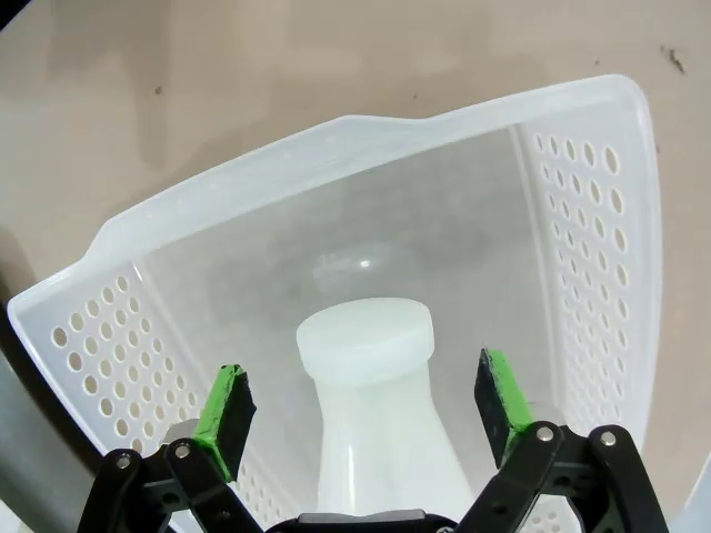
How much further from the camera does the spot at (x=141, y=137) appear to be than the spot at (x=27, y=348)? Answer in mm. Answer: about 41 millimeters
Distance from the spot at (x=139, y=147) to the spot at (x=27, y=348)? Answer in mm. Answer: about 99 millimeters
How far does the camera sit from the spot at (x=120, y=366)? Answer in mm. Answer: about 159 millimeters
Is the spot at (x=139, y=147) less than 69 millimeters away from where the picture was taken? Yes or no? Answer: no
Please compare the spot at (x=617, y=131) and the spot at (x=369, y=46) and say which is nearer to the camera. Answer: the spot at (x=617, y=131)
